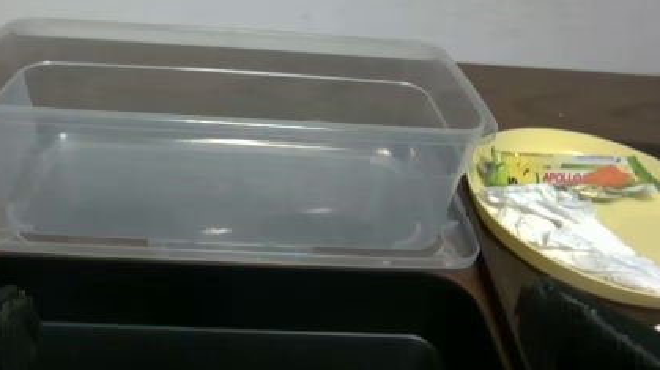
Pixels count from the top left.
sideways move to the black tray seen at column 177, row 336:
left 2 in
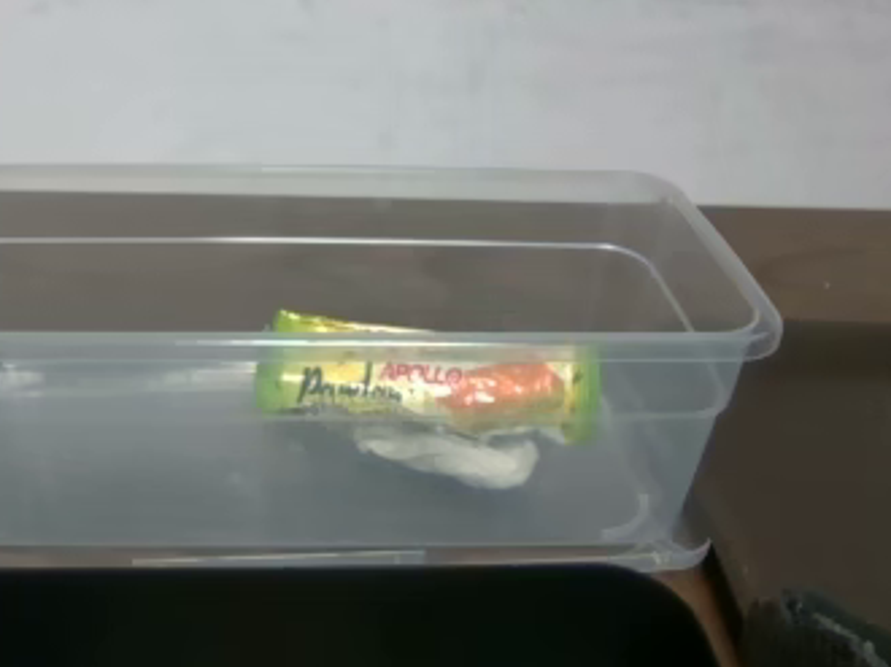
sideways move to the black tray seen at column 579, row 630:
right 3 in
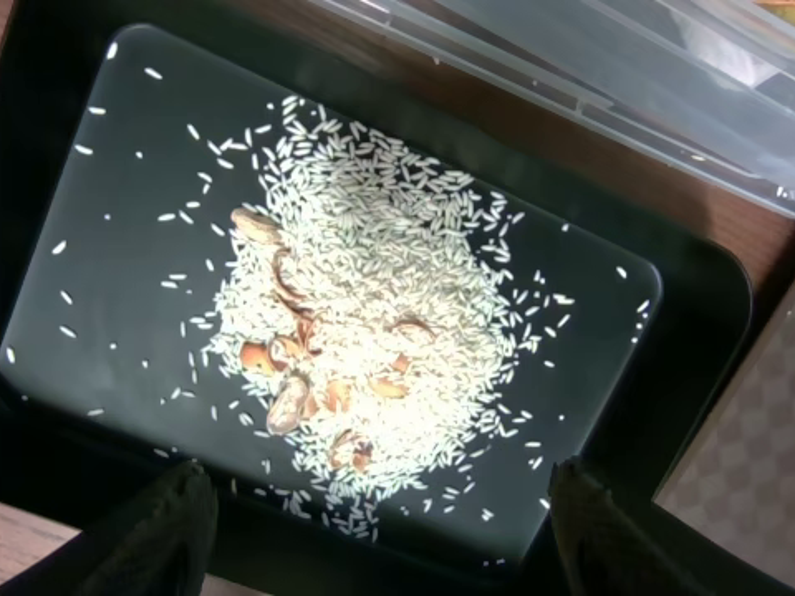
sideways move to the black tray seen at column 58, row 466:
left 5 in
